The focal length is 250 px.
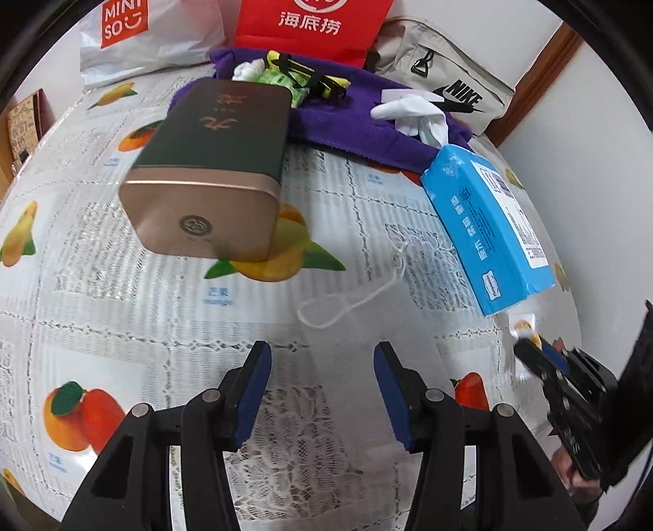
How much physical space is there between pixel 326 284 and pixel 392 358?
0.070 meters

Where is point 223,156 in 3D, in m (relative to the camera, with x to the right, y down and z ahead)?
(-0.044, -0.057, 0.096)

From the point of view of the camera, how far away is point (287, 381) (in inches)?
4.94

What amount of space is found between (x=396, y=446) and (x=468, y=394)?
0.243 ft

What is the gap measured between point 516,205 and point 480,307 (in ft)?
0.374

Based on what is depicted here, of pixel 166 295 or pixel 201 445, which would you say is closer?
pixel 201 445

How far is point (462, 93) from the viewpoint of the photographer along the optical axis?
12.92 inches

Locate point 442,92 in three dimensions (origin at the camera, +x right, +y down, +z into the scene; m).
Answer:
(0.228, -0.363, 0.333)

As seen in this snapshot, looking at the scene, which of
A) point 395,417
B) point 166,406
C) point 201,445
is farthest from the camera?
point 166,406

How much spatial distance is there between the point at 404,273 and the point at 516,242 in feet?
0.334

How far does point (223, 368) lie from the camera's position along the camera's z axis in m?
0.118

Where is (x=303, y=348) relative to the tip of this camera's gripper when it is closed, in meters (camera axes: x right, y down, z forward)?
(-0.011, 0.001, 0.005)

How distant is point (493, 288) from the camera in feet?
0.577

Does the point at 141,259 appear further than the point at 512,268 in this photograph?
No

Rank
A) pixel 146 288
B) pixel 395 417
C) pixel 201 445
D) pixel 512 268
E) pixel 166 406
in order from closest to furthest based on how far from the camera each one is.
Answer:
pixel 201 445, pixel 395 417, pixel 166 406, pixel 146 288, pixel 512 268

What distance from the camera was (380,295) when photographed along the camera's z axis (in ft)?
0.543

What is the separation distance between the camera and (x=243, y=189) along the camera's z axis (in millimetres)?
96

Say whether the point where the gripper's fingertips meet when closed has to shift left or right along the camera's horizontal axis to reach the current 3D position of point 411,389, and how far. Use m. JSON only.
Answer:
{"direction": "right", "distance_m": 0.032}

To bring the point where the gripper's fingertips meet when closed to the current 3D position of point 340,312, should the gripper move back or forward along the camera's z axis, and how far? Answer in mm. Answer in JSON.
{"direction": "forward", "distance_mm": 21}

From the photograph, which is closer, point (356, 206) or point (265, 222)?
point (265, 222)

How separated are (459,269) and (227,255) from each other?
0.192m

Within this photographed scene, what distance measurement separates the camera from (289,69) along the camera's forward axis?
0.198m

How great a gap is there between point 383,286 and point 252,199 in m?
0.107

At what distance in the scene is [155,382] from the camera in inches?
4.01

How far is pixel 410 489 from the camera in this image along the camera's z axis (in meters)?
0.113

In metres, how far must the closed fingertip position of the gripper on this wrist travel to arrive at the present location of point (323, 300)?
0.033

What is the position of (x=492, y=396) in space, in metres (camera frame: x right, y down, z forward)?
(0.144, 0.095, 0.161)
